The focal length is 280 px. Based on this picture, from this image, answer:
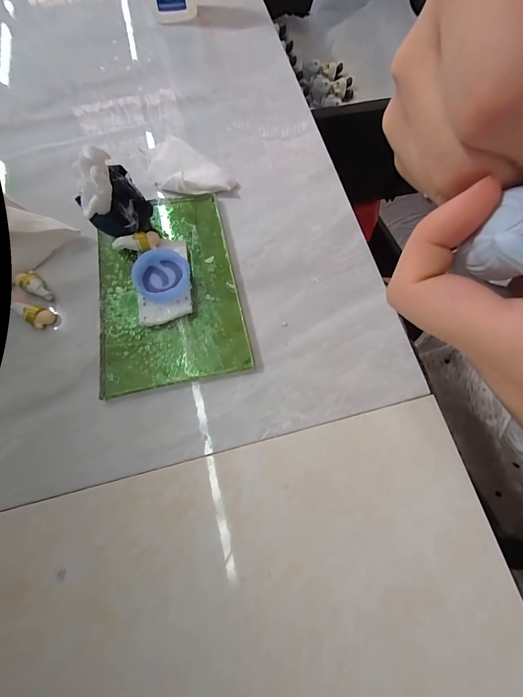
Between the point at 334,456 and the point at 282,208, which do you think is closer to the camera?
the point at 334,456

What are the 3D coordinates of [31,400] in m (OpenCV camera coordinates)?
(-0.104, 0.024, 0.126)

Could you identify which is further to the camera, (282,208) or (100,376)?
(282,208)

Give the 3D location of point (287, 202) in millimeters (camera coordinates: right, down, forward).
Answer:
(15, -84, 161)

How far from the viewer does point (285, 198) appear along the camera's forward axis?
0.162 metres

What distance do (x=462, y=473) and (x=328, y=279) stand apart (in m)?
0.107

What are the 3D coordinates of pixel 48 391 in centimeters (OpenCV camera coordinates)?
(-9.7, 2.0, 12.7)

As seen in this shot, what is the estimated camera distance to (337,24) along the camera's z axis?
451 millimetres

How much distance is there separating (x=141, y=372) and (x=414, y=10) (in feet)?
2.223

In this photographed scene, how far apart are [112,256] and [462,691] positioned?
0.768 ft

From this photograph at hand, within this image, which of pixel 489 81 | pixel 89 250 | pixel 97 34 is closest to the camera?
pixel 489 81

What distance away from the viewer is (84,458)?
4.71 inches

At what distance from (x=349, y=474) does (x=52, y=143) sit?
0.817 ft

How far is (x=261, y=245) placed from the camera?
0.499ft

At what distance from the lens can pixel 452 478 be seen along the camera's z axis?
0.117 metres

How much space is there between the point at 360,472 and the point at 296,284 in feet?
0.310

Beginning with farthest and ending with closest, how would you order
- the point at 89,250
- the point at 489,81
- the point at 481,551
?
the point at 89,250 → the point at 481,551 → the point at 489,81

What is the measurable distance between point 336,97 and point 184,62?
0.950 feet

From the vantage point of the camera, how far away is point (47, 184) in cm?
16.5

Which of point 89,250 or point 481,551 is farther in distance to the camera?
point 89,250

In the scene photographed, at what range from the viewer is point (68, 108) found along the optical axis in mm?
182

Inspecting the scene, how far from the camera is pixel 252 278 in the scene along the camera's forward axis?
14.6 centimetres

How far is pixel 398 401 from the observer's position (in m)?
0.128
